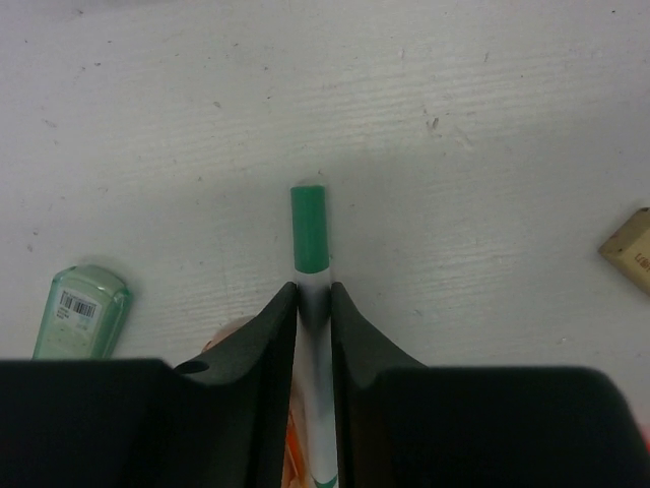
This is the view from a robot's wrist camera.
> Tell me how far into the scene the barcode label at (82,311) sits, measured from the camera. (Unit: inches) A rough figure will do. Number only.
6
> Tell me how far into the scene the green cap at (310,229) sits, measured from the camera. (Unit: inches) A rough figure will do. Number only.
5
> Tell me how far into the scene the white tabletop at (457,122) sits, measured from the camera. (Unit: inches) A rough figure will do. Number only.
5
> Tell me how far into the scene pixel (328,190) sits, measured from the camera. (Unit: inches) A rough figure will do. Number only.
6
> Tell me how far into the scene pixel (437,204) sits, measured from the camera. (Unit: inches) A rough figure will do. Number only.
6
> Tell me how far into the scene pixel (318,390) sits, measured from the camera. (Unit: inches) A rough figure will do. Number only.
6
